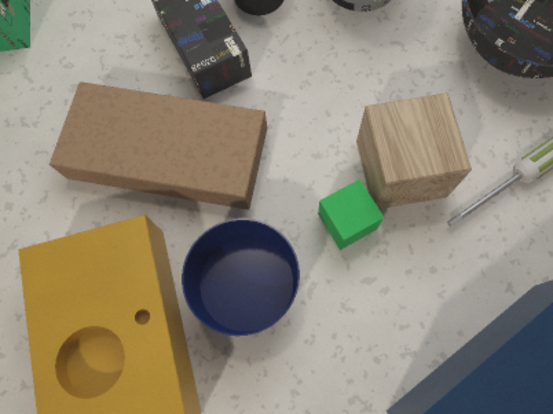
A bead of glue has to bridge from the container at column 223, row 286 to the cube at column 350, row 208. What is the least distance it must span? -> 1.3 inches
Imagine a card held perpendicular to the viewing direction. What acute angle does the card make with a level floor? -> 18 deg
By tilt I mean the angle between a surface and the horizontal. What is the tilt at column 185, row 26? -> 0 deg
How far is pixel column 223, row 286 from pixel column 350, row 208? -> 3.9 inches
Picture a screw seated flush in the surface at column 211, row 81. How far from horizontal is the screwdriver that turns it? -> 0 deg
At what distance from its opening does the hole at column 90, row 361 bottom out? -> 0.6 inches
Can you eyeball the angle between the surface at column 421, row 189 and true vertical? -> 0 deg
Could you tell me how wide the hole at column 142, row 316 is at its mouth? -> 0.4 inches
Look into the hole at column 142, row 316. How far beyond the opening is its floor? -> 0.3 inches
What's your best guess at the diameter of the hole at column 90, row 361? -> 1.5 inches
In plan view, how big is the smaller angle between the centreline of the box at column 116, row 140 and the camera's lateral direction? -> 11 deg
